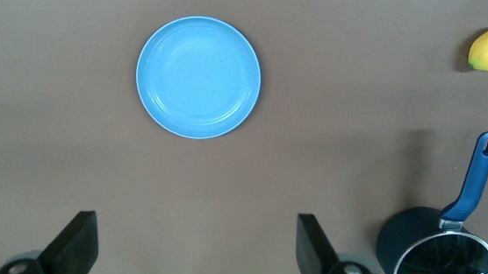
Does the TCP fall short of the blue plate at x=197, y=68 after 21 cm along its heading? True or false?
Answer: true
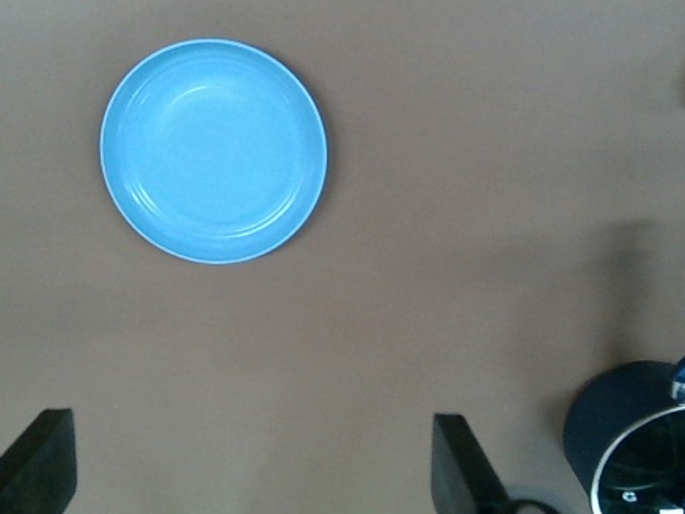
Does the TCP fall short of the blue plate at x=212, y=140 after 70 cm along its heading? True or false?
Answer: false
